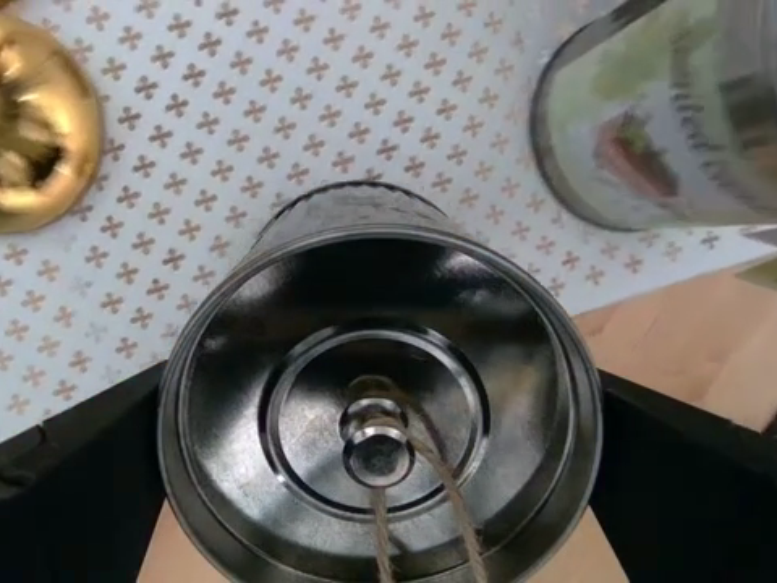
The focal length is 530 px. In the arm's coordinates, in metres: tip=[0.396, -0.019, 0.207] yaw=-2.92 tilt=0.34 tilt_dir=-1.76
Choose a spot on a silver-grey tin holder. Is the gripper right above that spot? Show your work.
Silver-grey tin holder: at (377, 421)
Going straight down, the gripper lands at: (373, 388)
Offset right in the image ≈ -0.006 m
Offset up in the image ≈ 0.000 m
Image right, in the arm's axes = (cos(yaw), sin(yaw)) = (cos(-2.92), sin(-2.92)) = (-0.976, -0.220)
Image up, in the arm's axes = (-sin(yaw), cos(yaw)) = (0.220, -0.976)
Move = offset right × image right + offset up × image up = -0.006 × (-0.976, -0.220) + 0.000 × (0.220, -0.976) = (0.006, 0.001) m
Target = tip + move = (0.396, -0.019) + (0.006, 0.001) = (0.402, -0.018) m
Length of the move = √(0.006² + 0.001²) = 0.006 m
Lined up (within 0.02 m)? 0.006 < 0.02, so yes
